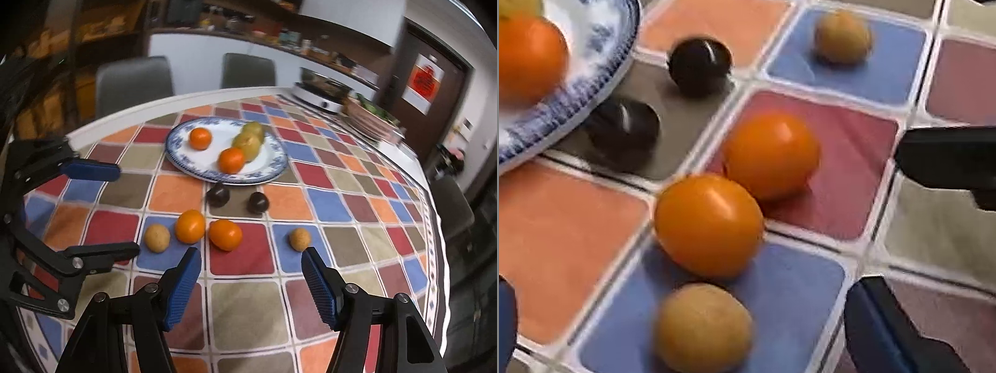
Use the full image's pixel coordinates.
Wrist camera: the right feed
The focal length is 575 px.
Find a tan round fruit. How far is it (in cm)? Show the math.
Position in the image: (704, 328)
Edges: (652, 331), (754, 331)
Apparent size = 754 − 652 = 102 px
True size ≈ 2.9 cm
Depth = focal length × true size / apparent size = 575 × 2.9 / 102 = 16.3 cm
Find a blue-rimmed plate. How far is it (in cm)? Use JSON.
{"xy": [546, 106], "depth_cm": 24.6}
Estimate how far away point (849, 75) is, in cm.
25.8
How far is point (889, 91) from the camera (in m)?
0.247
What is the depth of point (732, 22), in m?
0.297
